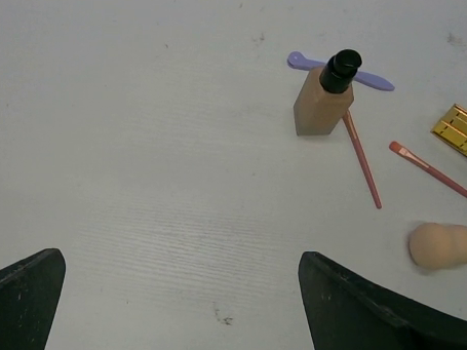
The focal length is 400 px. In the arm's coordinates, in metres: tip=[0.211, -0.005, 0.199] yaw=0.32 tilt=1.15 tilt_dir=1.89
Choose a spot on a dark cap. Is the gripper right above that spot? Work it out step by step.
Dark cap: at (340, 70)
Where the gripper would land: (189, 293)
Gap right in the picture ≈ 0.107 m
Gap up in the picture ≈ 0.148 m
Picture right, in the arm's axes = (cos(yaw), sin(yaw)) = (cos(0.32), sin(0.32)) = (0.949, 0.315)
Picture up, in the arm's axes = (-sin(yaw), cos(yaw)) = (-0.315, 0.949)
Move = gap right × picture right + gap up × picture up = 0.107 × (0.949, 0.315) + 0.148 × (-0.315, 0.949) = (0.055, 0.174) m
Goal = tip + move = (0.211, -0.005) + (0.055, 0.174) = (0.266, 0.169) m
Length of the move = √(0.055² + 0.174²) = 0.182 m
Lined up (within 0.02 m)? 0.182 ≥ 0.02, so no
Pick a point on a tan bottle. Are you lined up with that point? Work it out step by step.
Tan bottle: at (324, 101)
Where the gripper would land: (189, 293)
Gap right in the picture ≈ 0.105 m
Gap up in the picture ≈ 0.141 m
Picture right, in the arm's axes = (cos(yaw), sin(yaw)) = (cos(0.32), sin(0.32)) = (0.949, 0.315)
Picture up, in the arm's axes = (-sin(yaw), cos(yaw)) = (-0.315, 0.949)
Move = gap right × picture right + gap up × picture up = 0.105 × (0.949, 0.315) + 0.141 × (-0.315, 0.949) = (0.055, 0.167) m
Goal = tip + move = (0.211, -0.005) + (0.055, 0.167) = (0.266, 0.162) m
Length of the move = √(0.055² + 0.167²) = 0.176 m
Lined up (within 0.02 m)? 0.176 ≥ 0.02, so no
